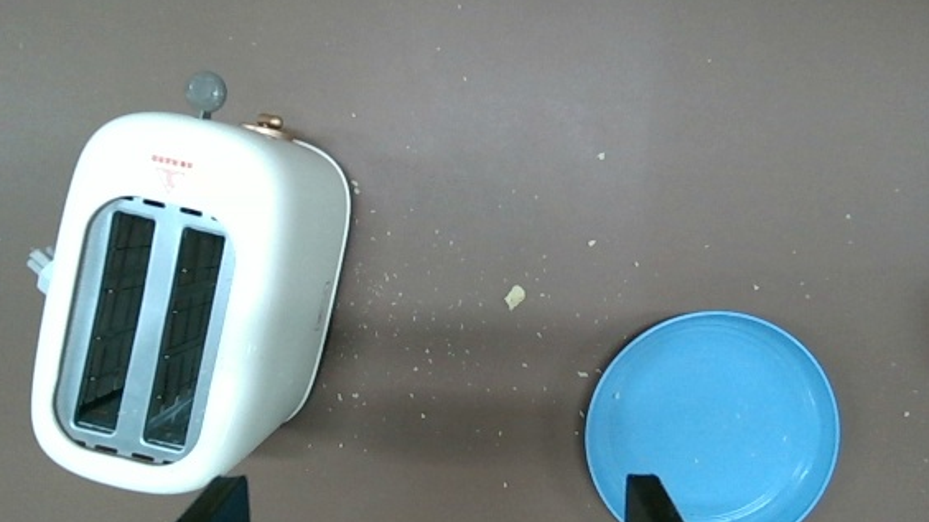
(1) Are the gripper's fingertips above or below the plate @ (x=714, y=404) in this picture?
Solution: In the picture, the gripper's fingertips are below the plate @ (x=714, y=404).
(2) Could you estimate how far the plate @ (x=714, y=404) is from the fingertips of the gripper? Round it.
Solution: It measures 16 inches.
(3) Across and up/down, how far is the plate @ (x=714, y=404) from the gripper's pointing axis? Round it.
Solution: You'd move 8 inches right and 4 inches down.
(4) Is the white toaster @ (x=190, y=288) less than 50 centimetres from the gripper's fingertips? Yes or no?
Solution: yes
